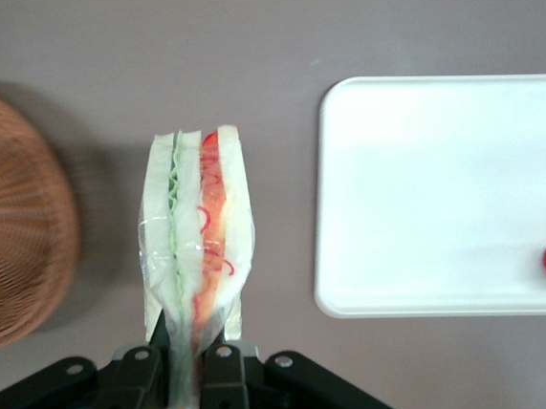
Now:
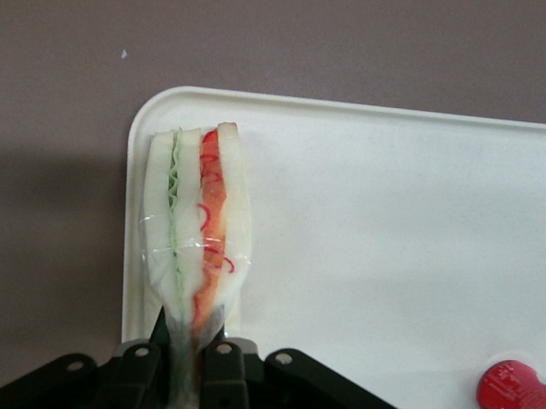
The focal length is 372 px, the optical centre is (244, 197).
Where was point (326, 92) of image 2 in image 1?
[438, 71]
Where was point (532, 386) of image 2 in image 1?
out of view
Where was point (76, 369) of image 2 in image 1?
on the gripper
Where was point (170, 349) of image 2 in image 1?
on the gripper
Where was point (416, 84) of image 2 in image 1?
[499, 58]
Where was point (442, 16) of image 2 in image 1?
[519, 10]
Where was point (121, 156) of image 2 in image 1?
[317, 121]
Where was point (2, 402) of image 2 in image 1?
on the gripper
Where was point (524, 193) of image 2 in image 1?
out of view
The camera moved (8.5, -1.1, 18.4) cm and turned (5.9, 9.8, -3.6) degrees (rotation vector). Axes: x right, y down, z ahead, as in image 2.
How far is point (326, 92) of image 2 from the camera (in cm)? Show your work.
Match in image 1: (438, 71)
Lens distortion: small
With the camera's turn undone = (438, 71) rotated by (-5.9, -9.8, 3.6) degrees = (365, 129)
Parallax in x = 365 - 326 = 39 px
Pixels from centre = 365 - 244 = 121 px
Depth = (focal length × move right - pixels from centre × move ahead) / parallax = (372 × 8.5 - 121 × 18.4) / 39 = (3162 - 2226.4) / 39 = 935.6 / 39 = 24.0 cm
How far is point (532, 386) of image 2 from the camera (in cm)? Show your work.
Match in image 1: out of view, so can't triangulate
Depth by eye ≈ 26.3 cm
